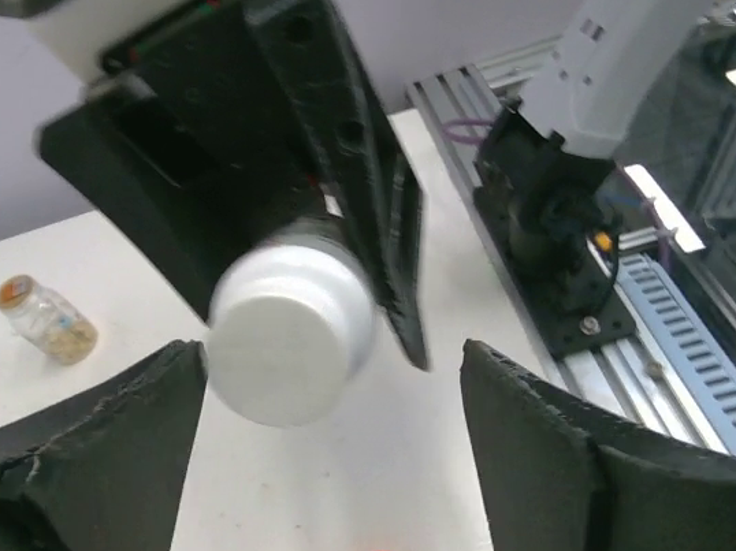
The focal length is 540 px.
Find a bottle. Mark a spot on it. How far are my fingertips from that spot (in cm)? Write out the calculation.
Where the fingertips would meet: pixel (330, 354), depth ≈ 14.9 cm
Bottle: pixel (36, 311), depth ≈ 48.0 cm
Forward = object depth - fingertip depth = 48.0 - 14.9 = 33.1 cm
Right of the fingertips ≈ -26.5 cm
Down from the fingertips ≈ 0.1 cm
Straight-line distance = √(forward² + right² + down²) = √(33.1² + (-26.5)² + 0.1²) = 42.4 cm
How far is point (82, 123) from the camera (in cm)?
15.9
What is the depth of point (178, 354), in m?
0.128
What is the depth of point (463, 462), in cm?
39.5
